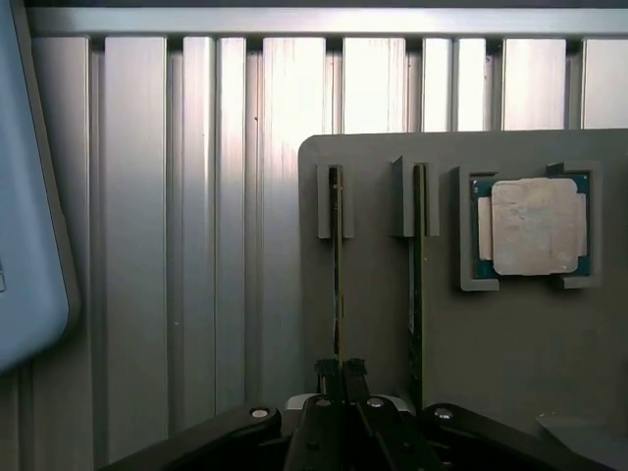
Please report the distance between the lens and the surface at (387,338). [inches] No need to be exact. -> 7
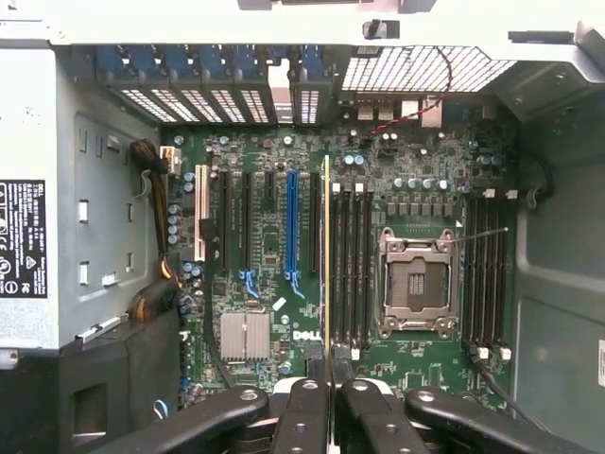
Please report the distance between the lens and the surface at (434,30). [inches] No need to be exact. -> 7
